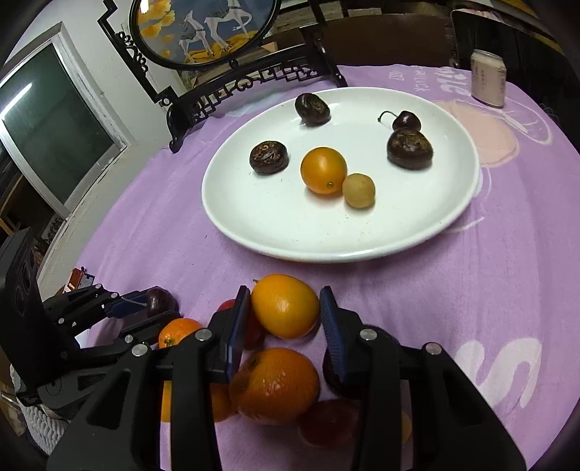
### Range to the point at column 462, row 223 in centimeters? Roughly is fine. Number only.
13

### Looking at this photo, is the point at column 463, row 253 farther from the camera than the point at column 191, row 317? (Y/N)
N

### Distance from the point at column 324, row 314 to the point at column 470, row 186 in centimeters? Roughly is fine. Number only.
12

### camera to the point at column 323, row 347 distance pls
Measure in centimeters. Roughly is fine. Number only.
12

